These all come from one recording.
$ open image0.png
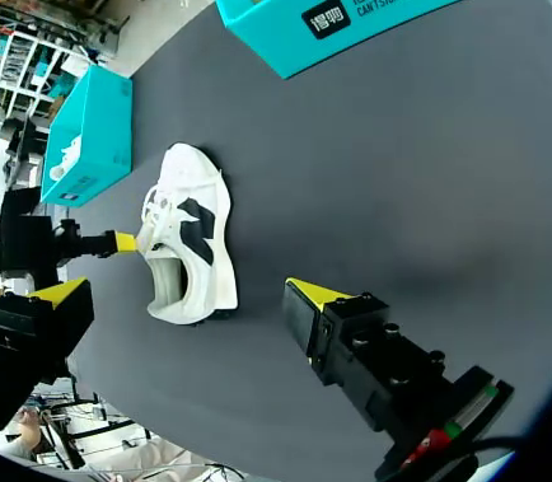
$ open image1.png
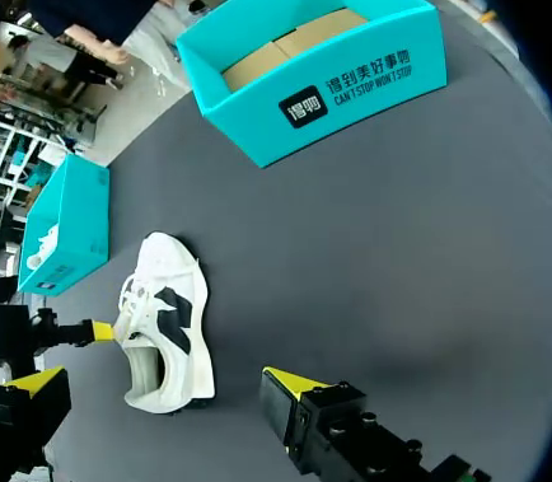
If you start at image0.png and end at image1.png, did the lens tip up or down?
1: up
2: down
1
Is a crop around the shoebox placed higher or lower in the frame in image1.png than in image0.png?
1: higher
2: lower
2
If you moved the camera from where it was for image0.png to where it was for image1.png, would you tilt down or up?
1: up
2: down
1
